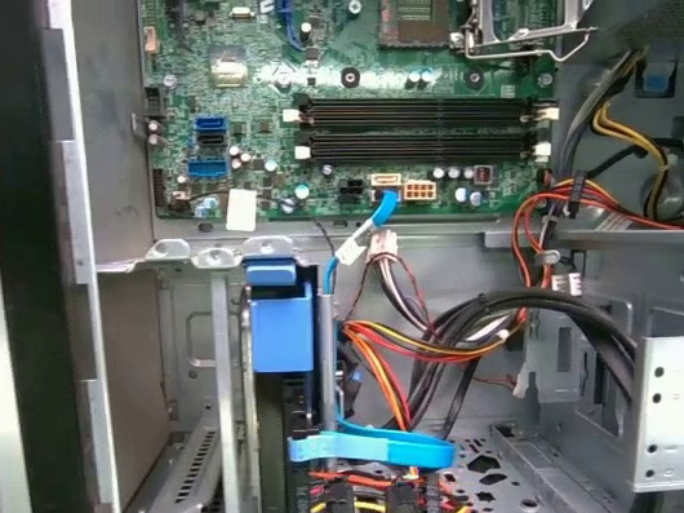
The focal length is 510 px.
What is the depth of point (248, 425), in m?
0.19
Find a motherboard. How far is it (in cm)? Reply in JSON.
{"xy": [303, 109], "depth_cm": 29.3}
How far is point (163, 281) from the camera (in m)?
0.33
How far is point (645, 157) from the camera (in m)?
0.33
